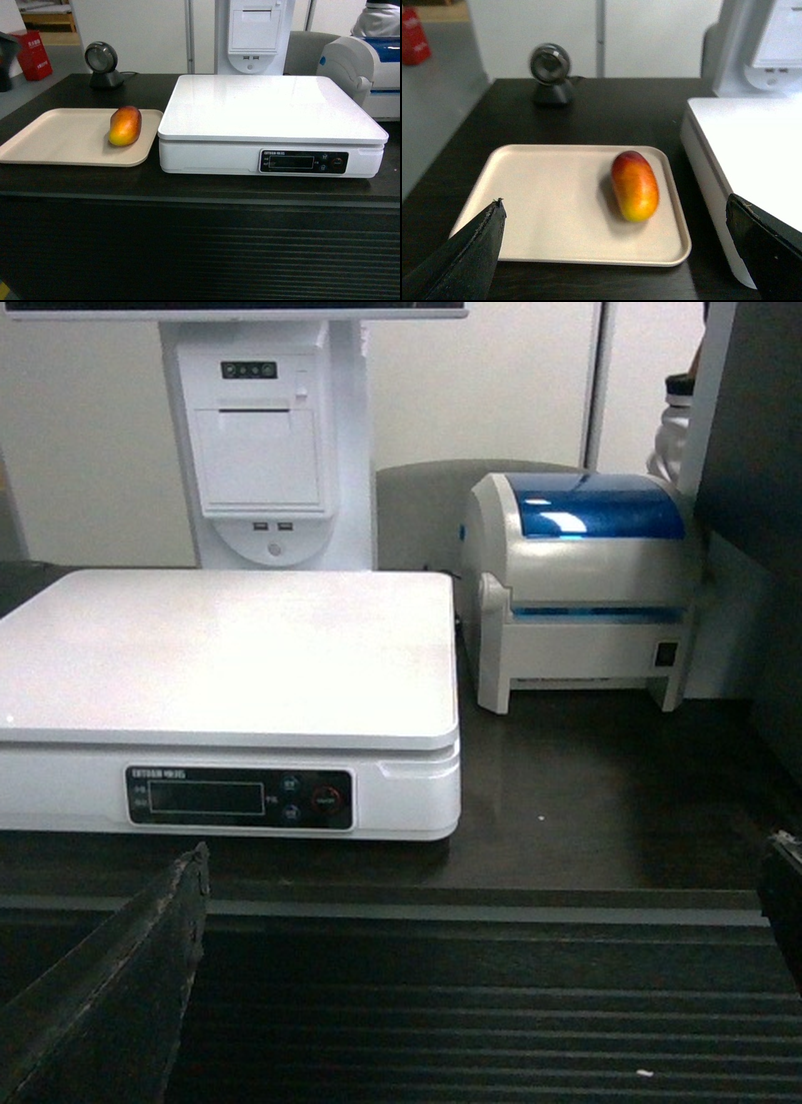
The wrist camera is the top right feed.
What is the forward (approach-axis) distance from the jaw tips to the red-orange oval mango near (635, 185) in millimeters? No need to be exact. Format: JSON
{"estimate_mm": 205}
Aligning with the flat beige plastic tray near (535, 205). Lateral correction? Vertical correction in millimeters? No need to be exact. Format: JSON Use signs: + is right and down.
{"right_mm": -87, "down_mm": 215}
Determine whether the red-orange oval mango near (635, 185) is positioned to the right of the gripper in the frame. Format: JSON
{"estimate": true}
